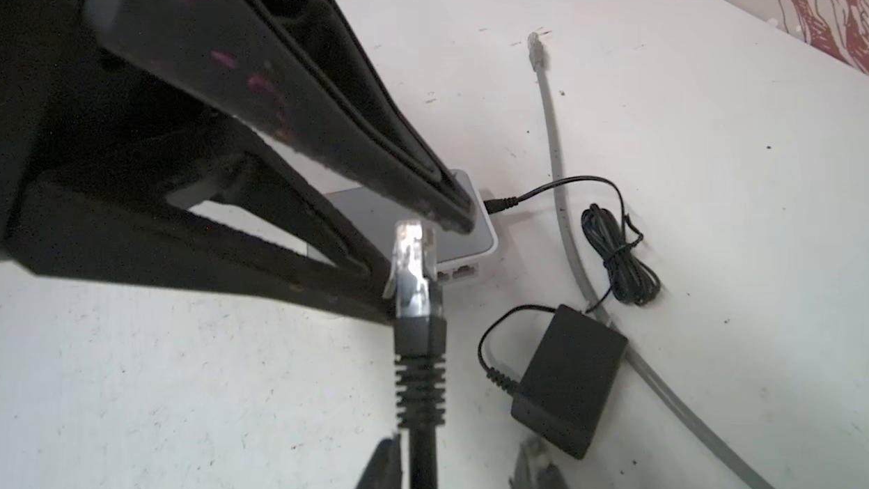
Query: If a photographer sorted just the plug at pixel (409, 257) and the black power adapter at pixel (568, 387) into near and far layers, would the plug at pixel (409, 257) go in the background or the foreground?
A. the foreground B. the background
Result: A.
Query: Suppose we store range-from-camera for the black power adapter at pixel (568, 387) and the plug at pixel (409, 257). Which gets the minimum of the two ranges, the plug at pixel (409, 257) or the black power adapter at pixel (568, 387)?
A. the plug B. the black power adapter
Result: A.
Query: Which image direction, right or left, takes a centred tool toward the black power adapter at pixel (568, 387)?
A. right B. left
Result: A.
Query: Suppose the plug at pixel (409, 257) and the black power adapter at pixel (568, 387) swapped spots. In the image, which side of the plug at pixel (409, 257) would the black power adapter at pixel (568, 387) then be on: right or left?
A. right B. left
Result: B.
